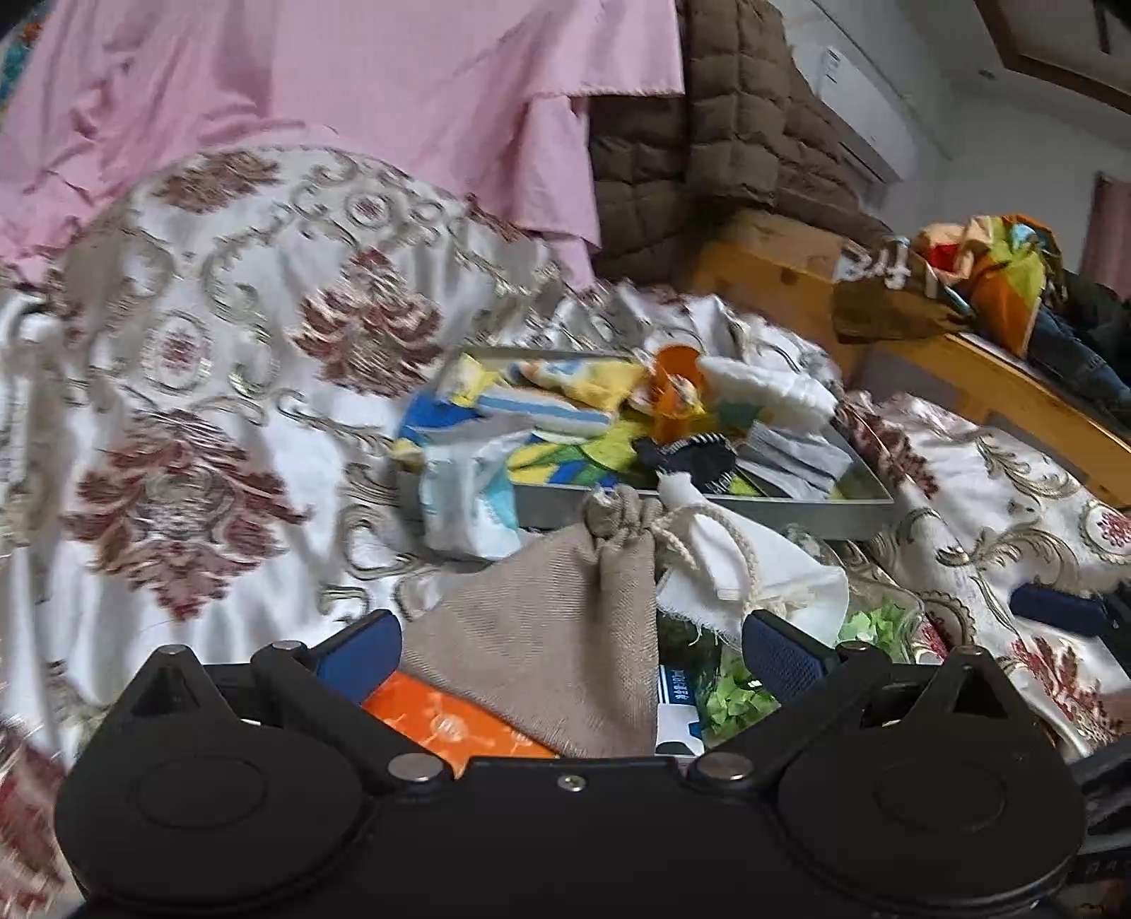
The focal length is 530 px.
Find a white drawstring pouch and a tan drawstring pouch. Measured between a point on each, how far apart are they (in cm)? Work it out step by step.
White drawstring pouch: at (748, 565), depth ~ 21.3 cm
Tan drawstring pouch: at (558, 636), depth ~ 21.0 cm
Difference in the image plane ~ 8.5 cm
Depth difference = 21.3 - 21.0 = 0.3 cm
Straight-line distance = sqrt(difference in the image plane**2 + depth difference**2) = sqrt(8.5**2 + 0.3**2) = 8.5 cm
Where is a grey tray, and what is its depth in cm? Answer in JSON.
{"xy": [801, 519], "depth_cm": 33.9}
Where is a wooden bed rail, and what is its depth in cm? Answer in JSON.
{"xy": [990, 374], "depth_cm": 44.9}
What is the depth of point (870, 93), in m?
1.222
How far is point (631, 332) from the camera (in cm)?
63.9
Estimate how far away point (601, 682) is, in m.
0.192
